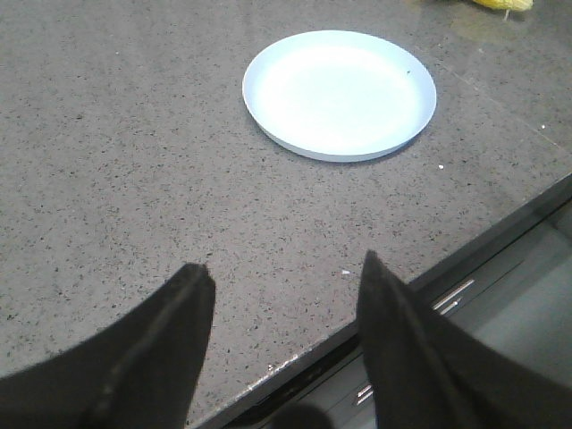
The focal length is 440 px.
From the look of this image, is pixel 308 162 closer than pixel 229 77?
Yes

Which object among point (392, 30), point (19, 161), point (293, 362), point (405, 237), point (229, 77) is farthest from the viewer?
point (392, 30)

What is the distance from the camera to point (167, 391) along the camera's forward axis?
0.09 meters

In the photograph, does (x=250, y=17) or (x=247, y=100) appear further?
(x=250, y=17)

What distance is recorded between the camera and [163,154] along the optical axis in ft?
1.29

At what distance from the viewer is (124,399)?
0.228ft

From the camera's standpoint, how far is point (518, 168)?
0.39 m

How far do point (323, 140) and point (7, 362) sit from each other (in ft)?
0.94

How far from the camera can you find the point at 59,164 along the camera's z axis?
38.3cm

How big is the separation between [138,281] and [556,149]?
375mm

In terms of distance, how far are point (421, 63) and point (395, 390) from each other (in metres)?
0.45

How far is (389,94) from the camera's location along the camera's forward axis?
0.44m

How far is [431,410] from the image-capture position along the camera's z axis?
0.253ft

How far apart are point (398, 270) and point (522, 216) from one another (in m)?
0.14

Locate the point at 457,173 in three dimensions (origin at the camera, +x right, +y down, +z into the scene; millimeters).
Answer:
(148, -18, 381)

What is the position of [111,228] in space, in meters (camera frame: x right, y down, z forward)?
(-0.137, 0.026, 0.344)

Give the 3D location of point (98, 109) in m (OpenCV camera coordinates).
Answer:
(-0.182, -0.083, 0.428)

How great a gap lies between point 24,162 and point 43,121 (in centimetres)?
5.2

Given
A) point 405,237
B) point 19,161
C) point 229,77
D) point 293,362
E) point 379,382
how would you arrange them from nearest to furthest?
point 379,382 < point 293,362 < point 405,237 < point 19,161 < point 229,77

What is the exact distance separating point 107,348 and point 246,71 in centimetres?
38.9

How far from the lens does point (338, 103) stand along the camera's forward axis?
431 mm

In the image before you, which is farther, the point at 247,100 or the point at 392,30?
the point at 392,30

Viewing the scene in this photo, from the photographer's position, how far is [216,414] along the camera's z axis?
0.864 ft
